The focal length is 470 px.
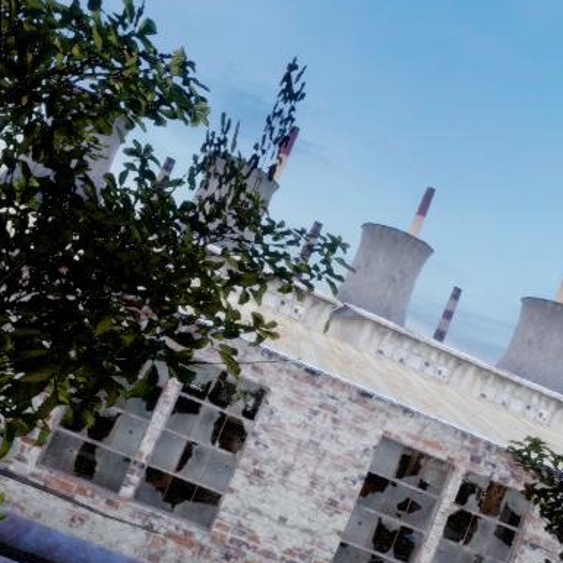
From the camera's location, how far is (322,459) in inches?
379

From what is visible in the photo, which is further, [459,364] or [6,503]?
[459,364]

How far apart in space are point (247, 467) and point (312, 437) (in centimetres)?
144

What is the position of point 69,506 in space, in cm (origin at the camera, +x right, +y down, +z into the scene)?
(-415, 447, 943)

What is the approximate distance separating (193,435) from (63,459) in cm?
651

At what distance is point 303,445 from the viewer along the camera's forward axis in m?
9.63

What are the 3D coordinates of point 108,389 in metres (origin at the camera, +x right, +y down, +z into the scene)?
(-0.93, 0.60, 2.61)

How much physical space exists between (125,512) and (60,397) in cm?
694

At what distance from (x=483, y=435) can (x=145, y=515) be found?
724 centimetres

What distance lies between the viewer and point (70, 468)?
39.9 ft

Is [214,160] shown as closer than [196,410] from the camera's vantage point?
Yes

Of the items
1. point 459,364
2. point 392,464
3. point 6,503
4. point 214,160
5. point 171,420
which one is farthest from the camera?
point 459,364

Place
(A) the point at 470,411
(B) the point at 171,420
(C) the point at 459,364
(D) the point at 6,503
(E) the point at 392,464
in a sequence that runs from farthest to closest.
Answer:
(C) the point at 459,364 > (E) the point at 392,464 > (B) the point at 171,420 > (A) the point at 470,411 > (D) the point at 6,503

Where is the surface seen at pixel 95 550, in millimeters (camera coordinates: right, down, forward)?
(-2852, 4194, 7366)

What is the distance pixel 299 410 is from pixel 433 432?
2915 millimetres

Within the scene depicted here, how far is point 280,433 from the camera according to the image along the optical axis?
9628mm

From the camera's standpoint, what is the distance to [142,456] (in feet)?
31.2

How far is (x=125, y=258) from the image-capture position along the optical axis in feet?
9.20

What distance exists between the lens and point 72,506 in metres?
9.42

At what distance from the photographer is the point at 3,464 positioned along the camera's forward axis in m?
9.43

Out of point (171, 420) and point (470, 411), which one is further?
point (171, 420)

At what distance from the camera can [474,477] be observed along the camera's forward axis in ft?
104

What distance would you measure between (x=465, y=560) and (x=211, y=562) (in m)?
7.82
